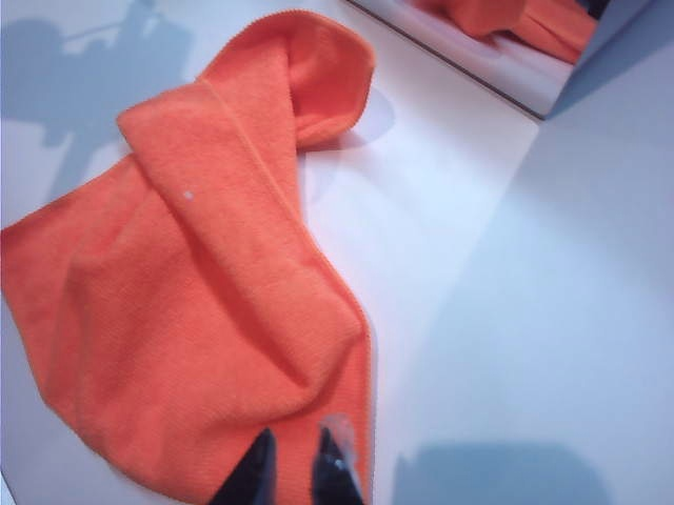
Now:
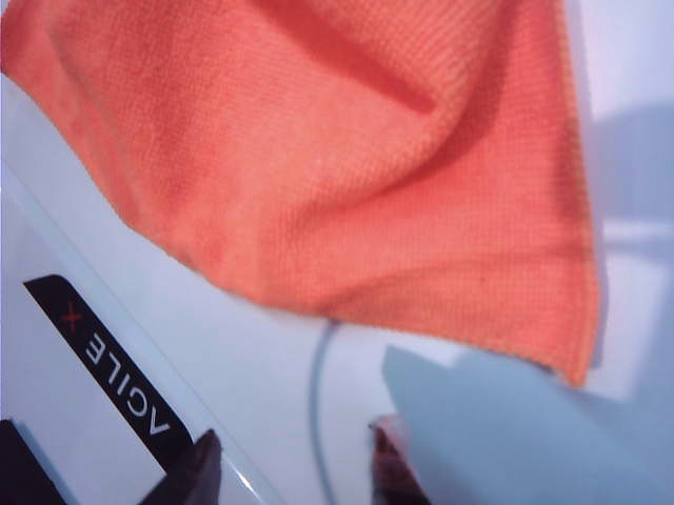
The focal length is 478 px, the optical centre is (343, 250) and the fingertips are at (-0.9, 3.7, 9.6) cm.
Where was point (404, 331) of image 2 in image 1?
out of view
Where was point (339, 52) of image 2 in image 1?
[257, 335]
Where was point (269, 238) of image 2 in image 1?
[183, 437]
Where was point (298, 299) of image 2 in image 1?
[187, 483]
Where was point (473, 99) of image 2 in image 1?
[324, 386]
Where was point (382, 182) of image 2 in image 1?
[268, 417]
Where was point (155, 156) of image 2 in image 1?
[111, 361]
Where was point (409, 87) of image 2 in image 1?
[296, 372]
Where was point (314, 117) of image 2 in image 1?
[232, 366]
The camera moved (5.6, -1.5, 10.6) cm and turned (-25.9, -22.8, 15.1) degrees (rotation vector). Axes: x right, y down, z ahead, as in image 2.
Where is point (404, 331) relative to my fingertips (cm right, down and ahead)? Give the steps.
Same point in image 1: out of view, so can't triangulate
Depth by eye ≈ 15.0 cm
Right of the camera = (x − centre x) × depth / focal length = (404 − 343) × 15.0 / 478 = 1.9 cm
Down from the camera = (y − centre y) × depth / focal length = (331 − 250) × 15.0 / 478 = 2.5 cm
Offset = (right, down, depth) − fingertips = (1.9, 2.5, 15.0) − (-0.9, 3.7, 9.6) = (2.8, -1.2, 5.4) cm
Between the fingers? no
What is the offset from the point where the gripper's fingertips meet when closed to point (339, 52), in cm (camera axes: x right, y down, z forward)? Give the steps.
Same point in image 1: (257, 335)
Lens distortion: small
Corrected for the turn = (257, 335) rotated by (25.9, 22.8, -15.1) degrees = (447, 108)
Disparity in x = 447 − 339 = 108 px
Pixels from centre = 447 − 343 = 104 px
Depth = (focal length × move right − pixels from centre × move ahead) / disparity = (478 × 5.6 − 104 × 10.6) / 108 = (2676.8 − 1102.4) / 108 = 1574.4 / 108 = 14.6 cm
Right of the camera = (x − centre x) × depth / focal length = (339 − 343) × 14.6 / 478 = -0.1 cm
Down from the camera = (y − centre y) × depth / focal length = (52 − 250) × 14.6 / 478 = -6.0 cm
Offset = (right, down, depth) − fingertips = (-0.1, -6.0, 14.6) − (-0.9, 3.7, 9.6) = (0.8, -9.7, 5.0) cm
Between the fingers? no
